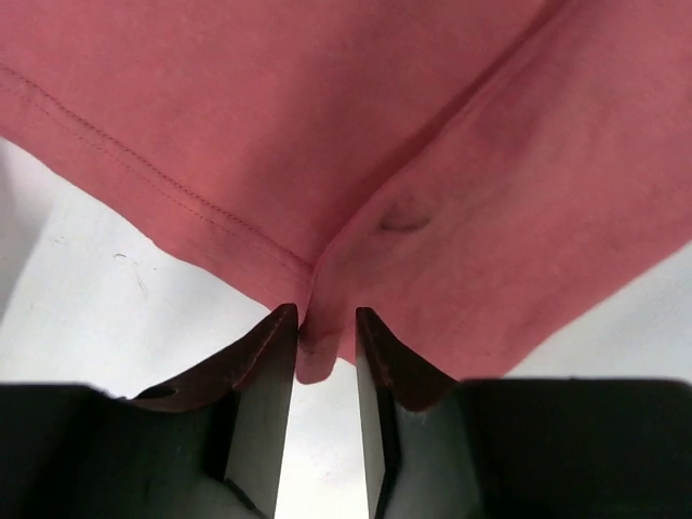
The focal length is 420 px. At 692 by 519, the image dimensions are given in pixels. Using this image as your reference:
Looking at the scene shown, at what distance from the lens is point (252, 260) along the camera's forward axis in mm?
169

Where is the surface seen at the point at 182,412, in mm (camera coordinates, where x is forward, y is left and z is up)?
(46, 17, -16)

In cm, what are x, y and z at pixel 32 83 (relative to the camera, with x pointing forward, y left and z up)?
(14.3, 10.5, 6.2)

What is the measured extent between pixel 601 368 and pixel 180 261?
185mm

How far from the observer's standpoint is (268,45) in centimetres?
12.8

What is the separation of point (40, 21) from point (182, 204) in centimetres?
7.0

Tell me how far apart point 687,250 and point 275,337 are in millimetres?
147

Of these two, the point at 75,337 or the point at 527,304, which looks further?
the point at 75,337

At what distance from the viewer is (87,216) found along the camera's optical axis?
16.9 cm

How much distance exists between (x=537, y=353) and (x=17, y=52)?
22.2cm

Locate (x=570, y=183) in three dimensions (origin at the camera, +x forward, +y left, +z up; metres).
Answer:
(0.134, -0.073, 0.027)

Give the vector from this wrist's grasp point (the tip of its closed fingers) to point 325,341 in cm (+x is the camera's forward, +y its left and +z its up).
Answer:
(2.0, 0.1, -1.3)

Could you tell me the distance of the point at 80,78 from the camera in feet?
0.457

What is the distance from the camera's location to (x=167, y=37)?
5.12 inches

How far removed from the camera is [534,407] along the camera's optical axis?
0.033m

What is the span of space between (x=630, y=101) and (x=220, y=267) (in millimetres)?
151

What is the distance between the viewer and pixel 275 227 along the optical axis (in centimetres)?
15.9

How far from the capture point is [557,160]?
13.0cm

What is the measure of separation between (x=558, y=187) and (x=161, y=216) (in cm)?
14.3

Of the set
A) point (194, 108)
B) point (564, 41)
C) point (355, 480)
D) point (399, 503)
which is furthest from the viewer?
point (355, 480)

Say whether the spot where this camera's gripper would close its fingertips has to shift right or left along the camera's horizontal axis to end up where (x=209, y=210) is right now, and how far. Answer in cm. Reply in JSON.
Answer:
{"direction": "left", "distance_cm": 4.4}

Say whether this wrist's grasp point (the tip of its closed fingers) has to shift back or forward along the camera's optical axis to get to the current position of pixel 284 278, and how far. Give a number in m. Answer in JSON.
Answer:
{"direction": "forward", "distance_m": 0.020}

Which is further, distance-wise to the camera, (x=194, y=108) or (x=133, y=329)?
(x=133, y=329)

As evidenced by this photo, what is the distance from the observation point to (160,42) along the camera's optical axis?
0.131 meters

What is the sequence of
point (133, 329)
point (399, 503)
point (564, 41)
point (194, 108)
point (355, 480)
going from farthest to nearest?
point (355, 480), point (133, 329), point (194, 108), point (564, 41), point (399, 503)

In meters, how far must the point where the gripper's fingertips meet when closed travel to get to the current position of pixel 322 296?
0.012
